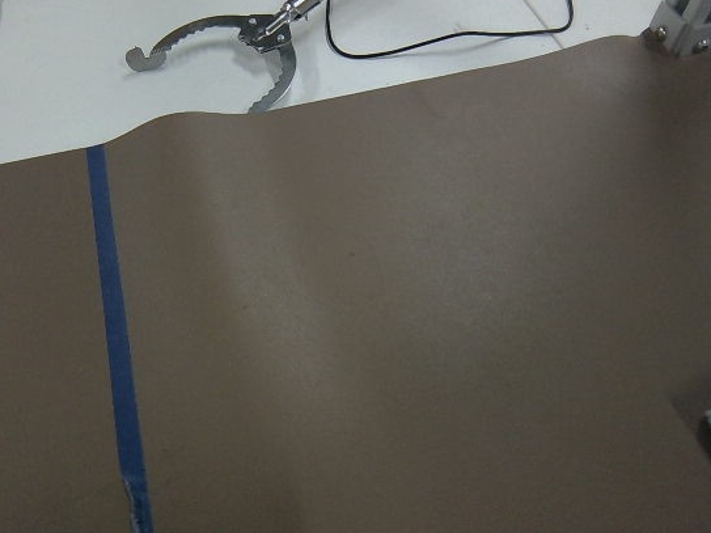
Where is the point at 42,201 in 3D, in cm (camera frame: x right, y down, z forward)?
(-17.1, -3.6, 32.8)

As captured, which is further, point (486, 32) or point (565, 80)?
point (486, 32)

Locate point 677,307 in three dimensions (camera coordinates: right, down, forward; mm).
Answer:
(158, 20, 304)

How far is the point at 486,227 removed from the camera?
32.9cm

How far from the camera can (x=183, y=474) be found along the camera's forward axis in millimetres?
250

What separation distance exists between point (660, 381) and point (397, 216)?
149mm

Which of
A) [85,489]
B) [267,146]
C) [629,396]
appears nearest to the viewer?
[85,489]

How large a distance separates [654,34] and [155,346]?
369 mm

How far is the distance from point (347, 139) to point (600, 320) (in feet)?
0.561

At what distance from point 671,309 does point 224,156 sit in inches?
9.82

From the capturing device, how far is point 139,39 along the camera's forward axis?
57.7cm

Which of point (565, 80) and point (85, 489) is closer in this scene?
point (85, 489)

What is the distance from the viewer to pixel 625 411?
27.3 centimetres

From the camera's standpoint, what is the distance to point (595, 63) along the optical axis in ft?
1.323

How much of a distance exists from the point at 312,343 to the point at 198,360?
0.053 m

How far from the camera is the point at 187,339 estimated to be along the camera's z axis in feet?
0.935

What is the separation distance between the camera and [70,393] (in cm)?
26.8

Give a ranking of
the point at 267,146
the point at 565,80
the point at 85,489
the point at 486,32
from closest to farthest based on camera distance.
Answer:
the point at 85,489 < the point at 267,146 < the point at 565,80 < the point at 486,32

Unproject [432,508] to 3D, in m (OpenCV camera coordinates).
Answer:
(0.031, 0.098, 0.247)

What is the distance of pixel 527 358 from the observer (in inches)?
11.28

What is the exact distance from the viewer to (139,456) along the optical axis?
0.833ft

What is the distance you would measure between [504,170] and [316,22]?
0.328m

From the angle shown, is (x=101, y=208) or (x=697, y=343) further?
(x=101, y=208)
